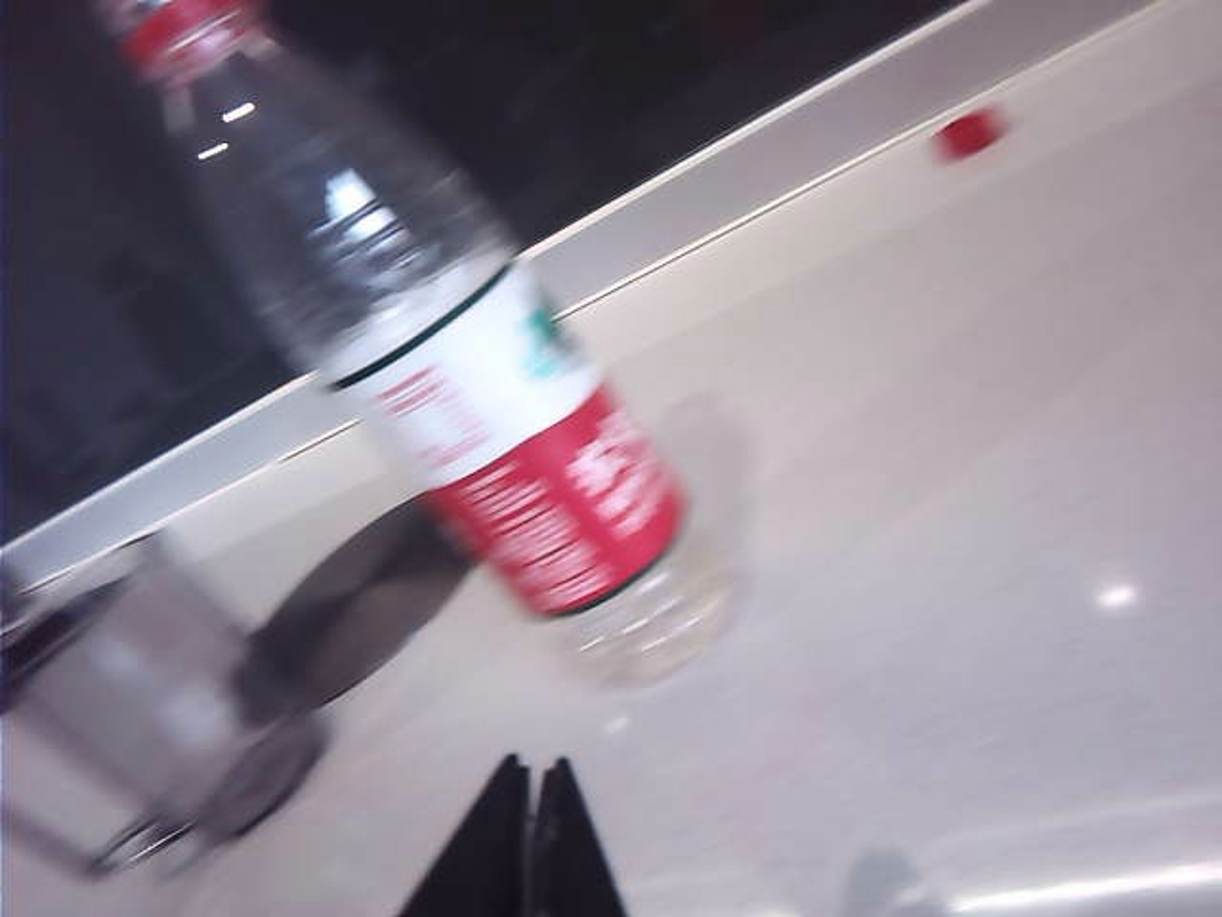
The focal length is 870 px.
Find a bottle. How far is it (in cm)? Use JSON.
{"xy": [392, 291], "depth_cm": 21.2}
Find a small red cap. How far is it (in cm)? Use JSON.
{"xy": [974, 132], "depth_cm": 47.3}
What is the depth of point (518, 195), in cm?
63.5
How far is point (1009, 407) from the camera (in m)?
0.282
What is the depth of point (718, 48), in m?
0.555
